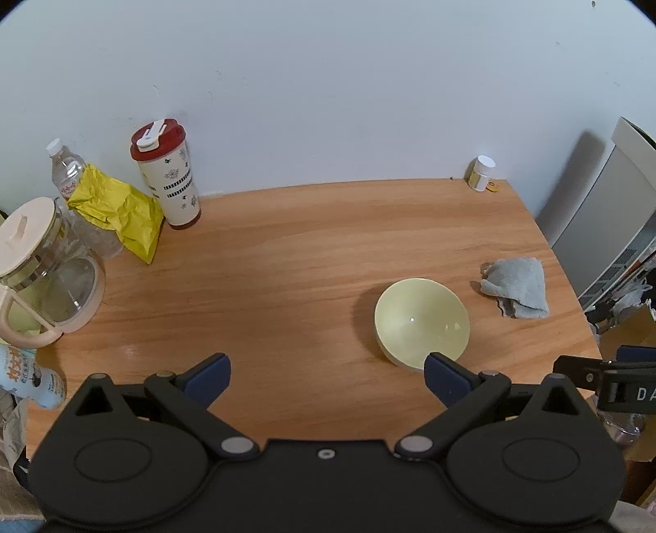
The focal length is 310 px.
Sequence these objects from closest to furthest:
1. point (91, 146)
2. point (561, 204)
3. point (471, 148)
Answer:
1. point (91, 146)
2. point (471, 148)
3. point (561, 204)

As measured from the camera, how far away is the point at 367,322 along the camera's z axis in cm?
40.6

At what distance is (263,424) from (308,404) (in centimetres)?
5.9

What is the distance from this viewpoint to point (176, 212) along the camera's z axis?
452 mm

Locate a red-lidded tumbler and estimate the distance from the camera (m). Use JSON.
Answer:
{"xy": [168, 175], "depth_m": 0.387}

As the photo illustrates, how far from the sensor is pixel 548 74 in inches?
14.27

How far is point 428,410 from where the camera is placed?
0.337 m

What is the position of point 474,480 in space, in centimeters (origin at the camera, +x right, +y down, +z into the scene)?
(2.6, 3.7, 4.1)

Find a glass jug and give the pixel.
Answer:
(41, 267)

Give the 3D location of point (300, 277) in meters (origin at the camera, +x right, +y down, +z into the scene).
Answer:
(-0.041, 0.003, 0.443)

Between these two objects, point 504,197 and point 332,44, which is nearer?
point 332,44

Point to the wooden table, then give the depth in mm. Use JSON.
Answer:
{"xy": [286, 263], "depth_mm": 456}

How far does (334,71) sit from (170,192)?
0.303 metres

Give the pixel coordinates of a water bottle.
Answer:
(65, 169)

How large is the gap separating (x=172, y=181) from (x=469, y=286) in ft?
1.557

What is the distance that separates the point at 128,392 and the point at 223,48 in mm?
425

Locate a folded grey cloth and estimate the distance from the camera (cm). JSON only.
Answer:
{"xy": [518, 287], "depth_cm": 38.2}

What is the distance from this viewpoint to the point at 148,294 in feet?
1.362

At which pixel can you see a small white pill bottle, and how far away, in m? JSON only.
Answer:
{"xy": [481, 173], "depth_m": 0.530}

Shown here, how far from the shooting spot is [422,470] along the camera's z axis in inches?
1.88

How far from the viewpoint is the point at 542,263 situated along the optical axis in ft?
1.547

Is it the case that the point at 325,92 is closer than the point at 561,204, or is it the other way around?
the point at 325,92

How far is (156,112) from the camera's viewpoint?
1.208 ft
